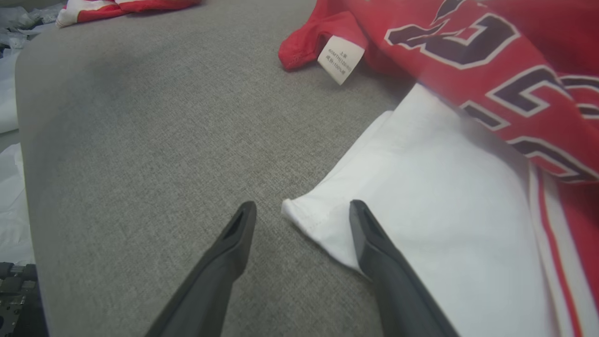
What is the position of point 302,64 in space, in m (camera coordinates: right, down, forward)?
(0.002, -0.095, 0.180)

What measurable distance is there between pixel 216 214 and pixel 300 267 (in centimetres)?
5.1

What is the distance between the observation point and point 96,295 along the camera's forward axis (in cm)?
10.4

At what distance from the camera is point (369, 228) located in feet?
0.284

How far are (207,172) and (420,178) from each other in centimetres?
11.4

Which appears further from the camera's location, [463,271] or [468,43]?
[468,43]

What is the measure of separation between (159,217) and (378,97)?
0.155 m

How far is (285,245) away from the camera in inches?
4.13

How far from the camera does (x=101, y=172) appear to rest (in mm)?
147

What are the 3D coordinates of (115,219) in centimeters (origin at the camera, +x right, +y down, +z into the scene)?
(-10.2, 1.8, 12.6)

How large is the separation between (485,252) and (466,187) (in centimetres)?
3.0

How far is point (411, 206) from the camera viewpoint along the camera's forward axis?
10.6 cm

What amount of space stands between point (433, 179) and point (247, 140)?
0.106m

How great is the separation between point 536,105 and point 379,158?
0.065 metres

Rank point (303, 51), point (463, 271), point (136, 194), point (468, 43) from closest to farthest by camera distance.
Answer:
1. point (463, 271)
2. point (468, 43)
3. point (136, 194)
4. point (303, 51)

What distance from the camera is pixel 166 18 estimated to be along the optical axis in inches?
10.82

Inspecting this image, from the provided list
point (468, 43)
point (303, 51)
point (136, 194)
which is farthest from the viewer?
point (303, 51)

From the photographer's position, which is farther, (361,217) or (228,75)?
(228,75)

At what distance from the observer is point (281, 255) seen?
0.337 ft

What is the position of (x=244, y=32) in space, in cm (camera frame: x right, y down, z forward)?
(-5.5, -15.5, 22.9)

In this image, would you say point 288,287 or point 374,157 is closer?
point 288,287

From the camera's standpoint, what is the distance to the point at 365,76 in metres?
0.174

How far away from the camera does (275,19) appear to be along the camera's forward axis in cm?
23.7
